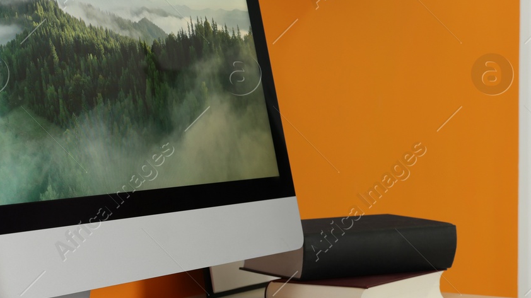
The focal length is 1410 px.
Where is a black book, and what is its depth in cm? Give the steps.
Location: (362, 249)
Edges: (245, 261), (455, 239)
Span in pixels = sqrt((455 - 245)^2 + (261 - 239)^2) = 211 px
Physical span: about 24.1 cm
Distance = focal length * physical span / span in pixels = 1410 * 24.1 / 211 = 161.0 cm
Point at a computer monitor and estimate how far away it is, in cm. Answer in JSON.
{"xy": [104, 103], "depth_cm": 135.1}
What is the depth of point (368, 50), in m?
2.162
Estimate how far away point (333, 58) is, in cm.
208.1
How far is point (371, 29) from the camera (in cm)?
216.9
